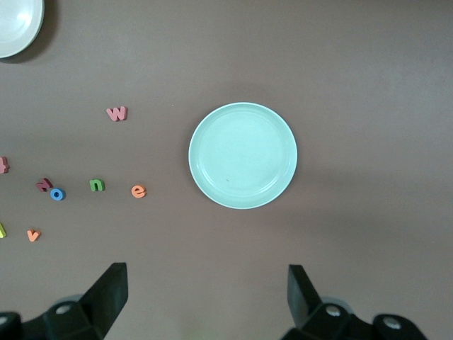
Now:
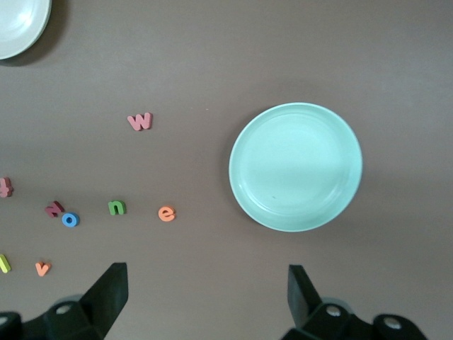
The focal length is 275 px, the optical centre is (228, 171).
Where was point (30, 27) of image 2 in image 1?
[27, 31]
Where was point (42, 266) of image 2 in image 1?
[32, 233]
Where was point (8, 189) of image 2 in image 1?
[4, 166]
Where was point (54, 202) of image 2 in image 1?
[43, 179]
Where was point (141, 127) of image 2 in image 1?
[117, 118]
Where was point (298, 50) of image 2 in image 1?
[247, 59]
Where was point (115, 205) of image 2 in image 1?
[95, 182]
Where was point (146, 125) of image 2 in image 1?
[122, 116]
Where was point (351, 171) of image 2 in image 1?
[289, 161]
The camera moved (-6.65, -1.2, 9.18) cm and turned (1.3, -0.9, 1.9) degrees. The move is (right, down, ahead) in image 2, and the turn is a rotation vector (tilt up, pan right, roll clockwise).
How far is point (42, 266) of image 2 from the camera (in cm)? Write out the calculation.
In image 1: (32, 233)
Lens distortion: small
Corrected for the turn = (32, 233) rotated by (-1.3, 0.9, -1.9) degrees = (40, 245)
Shift in y = 245 - 266 = -21 px
Pixels from centre = 245 - 171 = 74 px
Depth = (focal length × move down - pixels from centre × move ahead) / shift = (275 × (-1.2) - 74 × 9.18) / (-21) = (-330 - 679.32) / (-21) = -1009.32 / (-21) = 48.1 cm
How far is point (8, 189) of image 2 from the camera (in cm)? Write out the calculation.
In image 1: (4, 166)
Lens distortion: small
Corrected for the turn = (4, 166) rotated by (-1.3, 0.9, -1.9) degrees = (11, 180)
Shift in y = 180 - 189 = -9 px, too small to triangulate
Depth ≈ 45.3 cm
